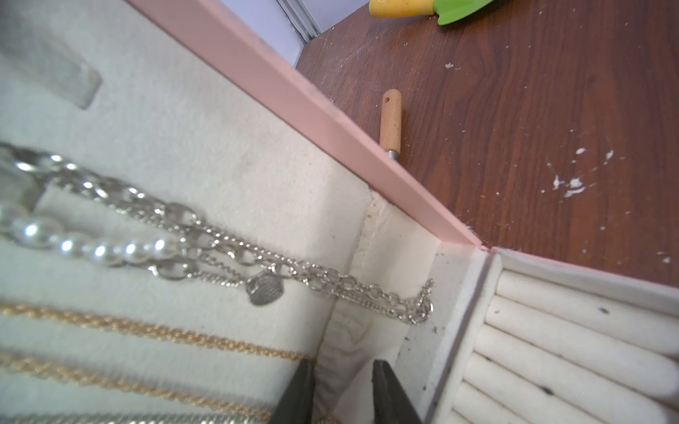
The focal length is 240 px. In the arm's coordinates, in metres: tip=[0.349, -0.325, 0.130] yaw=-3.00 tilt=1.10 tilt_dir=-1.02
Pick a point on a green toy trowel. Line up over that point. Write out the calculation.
Green toy trowel: pixel (446, 12)
Spot straight below the gripper: (355, 362)
Gap right in the image ≈ 0.082 m
Gap up in the image ≈ 0.349 m
Image right, in the arm's axes = (cos(yaw), sin(yaw)) = (cos(-3.00), sin(-3.00)) = (-0.990, -0.141)
Image up, in the arm's axes = (-sin(yaw), cos(yaw)) = (0.141, -0.990)
Move = gap right × image right + gap up × image up = 0.082 × (-0.990, -0.141) + 0.349 × (0.141, -0.990) = (-0.032, -0.357) m
Target = tip + move = (0.349, -0.325) + (-0.032, -0.357) = (0.317, -0.682) m
Distance to move = √((-0.032)² + (-0.357)²) = 0.358 m
Lined up already (within 0.02 m)? 0.358 ≥ 0.02, so no
